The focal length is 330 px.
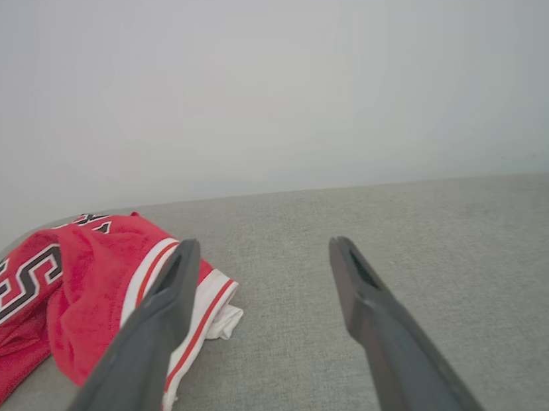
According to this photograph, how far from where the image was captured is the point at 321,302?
27.4 cm

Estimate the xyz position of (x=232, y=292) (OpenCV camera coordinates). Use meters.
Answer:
(-0.036, 0.074, 0.276)

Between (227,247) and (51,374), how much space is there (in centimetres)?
18.3

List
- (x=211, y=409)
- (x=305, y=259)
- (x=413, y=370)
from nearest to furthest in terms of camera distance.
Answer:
(x=413, y=370) < (x=211, y=409) < (x=305, y=259)

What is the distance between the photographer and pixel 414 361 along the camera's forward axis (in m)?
0.07

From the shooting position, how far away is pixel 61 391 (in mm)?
227

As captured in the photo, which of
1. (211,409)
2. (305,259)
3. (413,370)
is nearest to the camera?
(413,370)

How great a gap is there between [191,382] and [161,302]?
0.18m

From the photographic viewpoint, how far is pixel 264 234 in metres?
0.37

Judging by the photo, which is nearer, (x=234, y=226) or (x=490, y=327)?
(x=490, y=327)

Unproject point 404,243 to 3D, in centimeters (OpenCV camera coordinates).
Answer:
(13.0, 3.9, 33.2)

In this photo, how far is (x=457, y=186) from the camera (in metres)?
0.43

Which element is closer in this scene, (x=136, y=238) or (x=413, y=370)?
(x=413, y=370)

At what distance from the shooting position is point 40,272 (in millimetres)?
234

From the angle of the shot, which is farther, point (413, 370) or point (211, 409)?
point (211, 409)

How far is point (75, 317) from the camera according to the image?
20.6 cm

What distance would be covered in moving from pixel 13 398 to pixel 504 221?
474 millimetres

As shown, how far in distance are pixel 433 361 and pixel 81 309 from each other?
218mm

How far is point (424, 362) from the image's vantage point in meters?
0.06

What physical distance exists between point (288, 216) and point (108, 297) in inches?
8.98

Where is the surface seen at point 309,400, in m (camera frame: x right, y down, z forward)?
(0.022, 0.125, 0.211)

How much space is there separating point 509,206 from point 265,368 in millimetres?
337

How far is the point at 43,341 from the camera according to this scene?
0.820ft
